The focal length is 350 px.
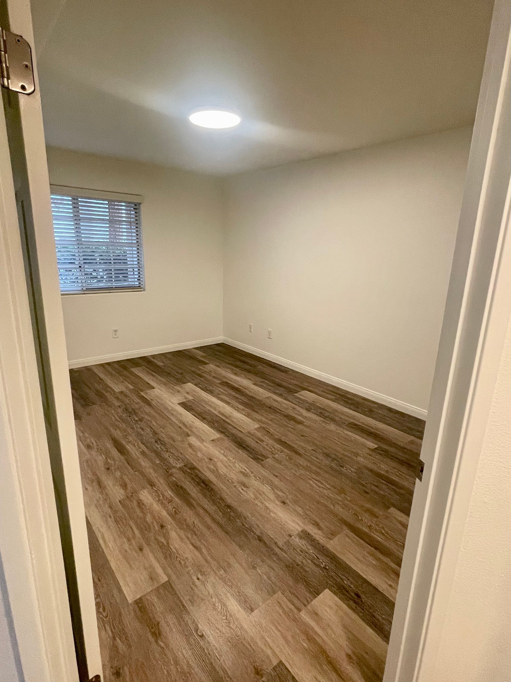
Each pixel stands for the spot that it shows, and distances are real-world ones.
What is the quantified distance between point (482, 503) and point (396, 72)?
6.66ft

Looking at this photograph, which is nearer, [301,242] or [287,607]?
[287,607]

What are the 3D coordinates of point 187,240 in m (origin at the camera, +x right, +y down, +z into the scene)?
(-0.91, -1.36, 4.66)

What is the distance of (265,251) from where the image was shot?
436 cm

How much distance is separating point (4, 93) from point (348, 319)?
3279mm

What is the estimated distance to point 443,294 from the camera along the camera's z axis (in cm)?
283

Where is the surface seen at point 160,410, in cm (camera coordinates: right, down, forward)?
(-85, 62, 310)

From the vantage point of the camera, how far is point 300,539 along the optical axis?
5.82ft

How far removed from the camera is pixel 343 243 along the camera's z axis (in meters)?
3.47

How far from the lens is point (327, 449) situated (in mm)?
2602

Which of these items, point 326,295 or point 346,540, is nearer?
point 346,540

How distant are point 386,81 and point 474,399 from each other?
1.98 meters

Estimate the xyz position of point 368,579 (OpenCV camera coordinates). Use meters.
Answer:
(0.51, 1.08, 1.57)

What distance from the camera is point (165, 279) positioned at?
4570 mm

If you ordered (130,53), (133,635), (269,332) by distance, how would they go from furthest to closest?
(269,332) → (130,53) → (133,635)

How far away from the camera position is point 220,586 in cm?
151

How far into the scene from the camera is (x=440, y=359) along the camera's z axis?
73 centimetres

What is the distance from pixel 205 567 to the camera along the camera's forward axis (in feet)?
5.24

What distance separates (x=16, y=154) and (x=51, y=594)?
88cm

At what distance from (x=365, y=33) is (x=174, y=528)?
249 centimetres

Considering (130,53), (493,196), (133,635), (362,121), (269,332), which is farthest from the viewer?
(269,332)

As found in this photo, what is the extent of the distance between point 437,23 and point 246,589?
2495 millimetres
